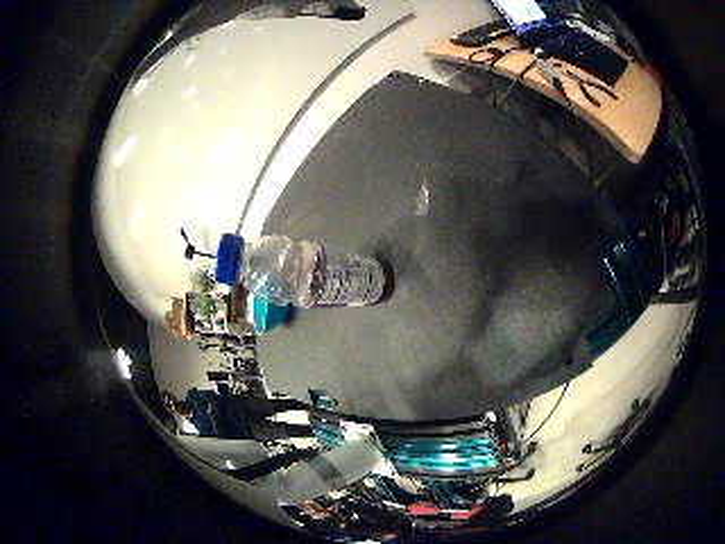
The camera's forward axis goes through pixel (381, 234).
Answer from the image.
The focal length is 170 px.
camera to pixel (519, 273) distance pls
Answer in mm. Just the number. 143
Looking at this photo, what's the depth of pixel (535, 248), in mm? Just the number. 139
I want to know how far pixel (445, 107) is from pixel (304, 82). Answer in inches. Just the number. 24.4
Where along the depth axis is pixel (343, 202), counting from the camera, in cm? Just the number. 37.6
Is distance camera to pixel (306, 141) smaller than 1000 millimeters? yes
